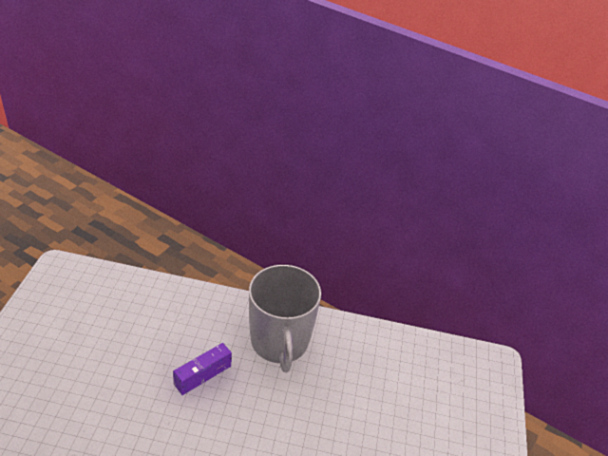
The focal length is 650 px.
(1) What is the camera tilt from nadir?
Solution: 48 deg
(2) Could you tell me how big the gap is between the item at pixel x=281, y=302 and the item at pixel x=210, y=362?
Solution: 0.03 m
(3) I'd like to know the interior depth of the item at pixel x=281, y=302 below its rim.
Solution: 0.09 m
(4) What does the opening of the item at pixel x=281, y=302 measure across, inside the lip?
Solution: 0.08 m
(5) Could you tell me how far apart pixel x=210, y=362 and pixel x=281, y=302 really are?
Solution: 0.13 m
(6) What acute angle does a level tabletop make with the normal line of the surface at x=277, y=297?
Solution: 4 deg
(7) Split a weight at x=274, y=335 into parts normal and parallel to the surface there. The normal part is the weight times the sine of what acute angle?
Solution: 2 deg
